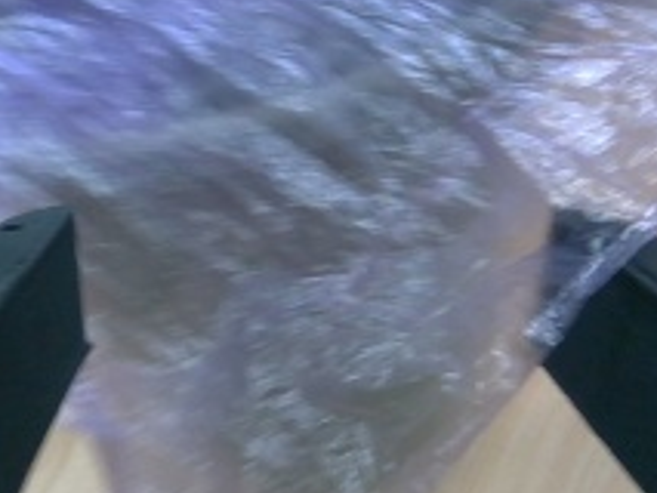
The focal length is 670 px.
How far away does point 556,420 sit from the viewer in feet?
0.977

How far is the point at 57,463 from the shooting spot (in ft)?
1.015

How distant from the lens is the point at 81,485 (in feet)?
0.982

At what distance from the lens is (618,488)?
10.74 inches
